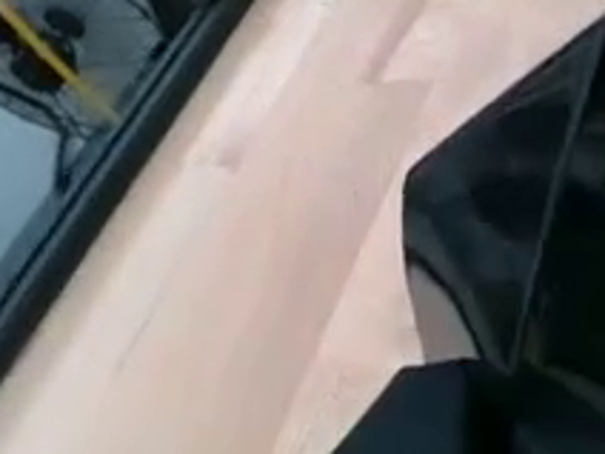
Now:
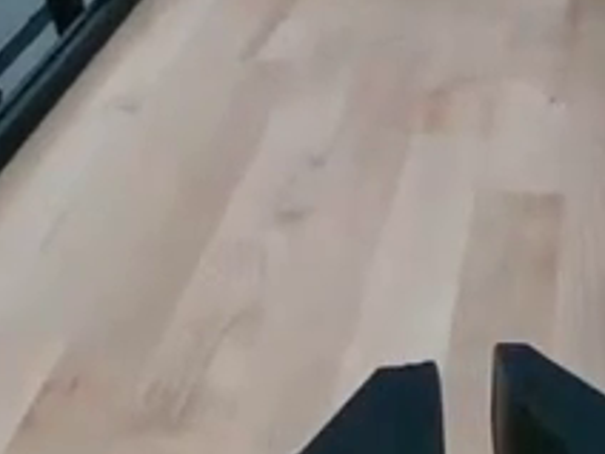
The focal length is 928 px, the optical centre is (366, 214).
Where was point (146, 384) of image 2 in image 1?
out of view
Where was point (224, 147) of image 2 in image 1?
[336, 217]
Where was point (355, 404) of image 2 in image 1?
on the gripper
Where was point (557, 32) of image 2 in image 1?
out of view
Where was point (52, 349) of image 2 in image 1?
out of view
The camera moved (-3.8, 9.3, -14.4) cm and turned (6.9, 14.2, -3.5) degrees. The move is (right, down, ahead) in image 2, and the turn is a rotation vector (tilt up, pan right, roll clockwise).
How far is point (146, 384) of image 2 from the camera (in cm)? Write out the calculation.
Same point in image 1: out of view, so can't triangulate
Estimated depth: about 43.8 cm
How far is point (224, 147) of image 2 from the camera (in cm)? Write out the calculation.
Same point in image 1: (336, 217)
Lens distortion: small
Without the rotation = (336, 217) rotated by (-6.9, -14.2, 3.5) degrees = (94, 323)
Disparity in y = 323 - 147 = 176 px
Pixels from centre = 323 - 214 = 109 px
Depth = (focal length * move down - pixels from centre * move ahead) / disparity = (928 * 9.3 - 109 * (-14.4)) / 176 = (8630.4 - (-1569.6)) / 176 = 10200 / 176 = 58.0 cm
